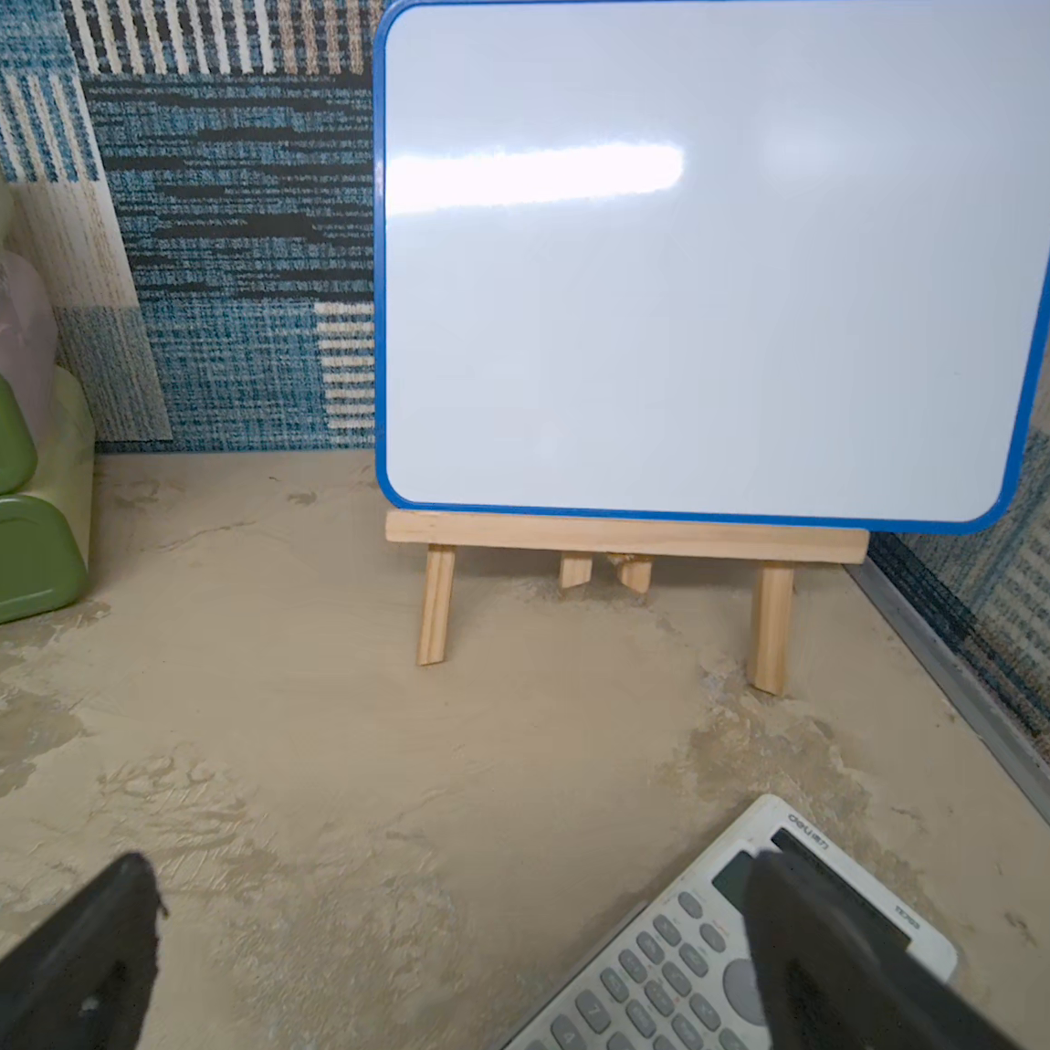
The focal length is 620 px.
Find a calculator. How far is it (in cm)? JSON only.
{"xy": [649, 996], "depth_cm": 21.1}
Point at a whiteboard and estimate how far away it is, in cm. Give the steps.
Pixel: (718, 266)
Edges: (377, 344), (1045, 344)
Span in the image = 1045 - 377 = 668 px
True span ≈ 29.9 cm
Distance from the camera = focal length · true span / span in the image = 620 · 29.9 / 668 = 27.8 cm
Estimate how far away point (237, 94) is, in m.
0.432
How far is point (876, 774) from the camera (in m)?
0.293
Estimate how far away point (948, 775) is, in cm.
29.1
